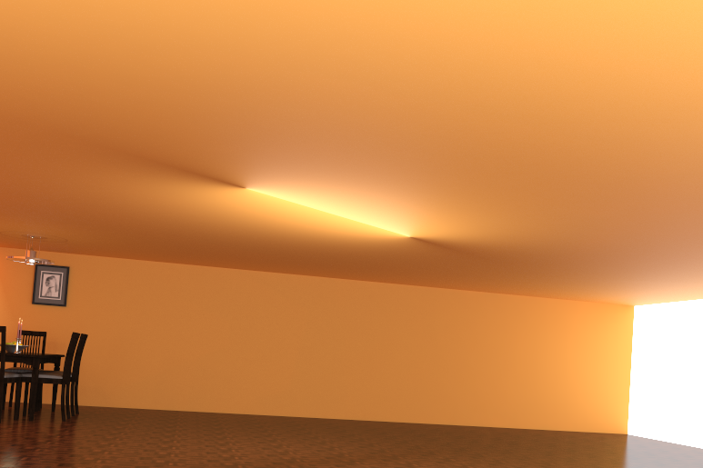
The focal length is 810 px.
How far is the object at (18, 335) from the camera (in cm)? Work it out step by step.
Edge pixels: (19, 317), (17, 352)
True size ≈ 31.7 cm
Size in the image = sqrt((19 - 17)^2 + (352 - 317)^2) = 35 px
Depth = focal length * true size / size in the image = 810 * 31.7 / 35 = 733.6 cm
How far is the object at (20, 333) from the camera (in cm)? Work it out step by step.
Edge pixels: (20, 317), (18, 348)
True size ≈ 30.0 cm
Size in the image = sqrt((20 - 18)^2 + (348 - 317)^2) = 31 px
Depth = focal length * true size / size in the image = 810 * 30.0 / 31 = 783.9 cm
